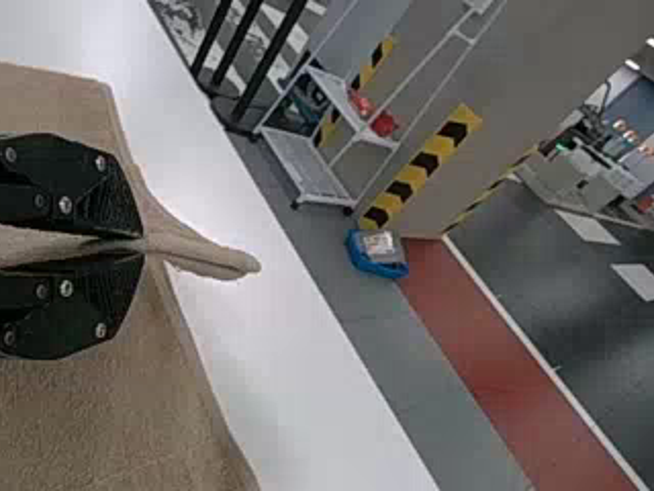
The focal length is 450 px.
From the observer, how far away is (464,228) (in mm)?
3487

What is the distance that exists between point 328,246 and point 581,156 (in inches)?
280.82

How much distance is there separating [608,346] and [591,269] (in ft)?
5.54

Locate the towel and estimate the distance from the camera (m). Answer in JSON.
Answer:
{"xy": [88, 408], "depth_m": 0.240}

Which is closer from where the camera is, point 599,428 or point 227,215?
point 227,215

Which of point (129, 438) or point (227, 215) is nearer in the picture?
point (129, 438)

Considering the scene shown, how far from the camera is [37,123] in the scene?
0.33m

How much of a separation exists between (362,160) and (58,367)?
225.3 centimetres

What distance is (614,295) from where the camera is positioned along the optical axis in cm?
470.4

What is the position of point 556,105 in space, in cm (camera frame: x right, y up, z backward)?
(116.0, 71.1, -232.9)

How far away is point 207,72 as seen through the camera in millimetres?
2612

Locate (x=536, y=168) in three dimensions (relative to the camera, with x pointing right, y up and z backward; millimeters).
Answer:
(2847, 1050, -6274)

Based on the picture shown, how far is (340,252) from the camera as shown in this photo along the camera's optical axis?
215.5cm

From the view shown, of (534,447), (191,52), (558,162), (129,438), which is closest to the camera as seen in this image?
(129,438)

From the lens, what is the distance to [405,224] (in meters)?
2.58

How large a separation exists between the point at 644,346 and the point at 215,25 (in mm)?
4333

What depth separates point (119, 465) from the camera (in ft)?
0.76

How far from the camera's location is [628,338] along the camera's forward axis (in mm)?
3963
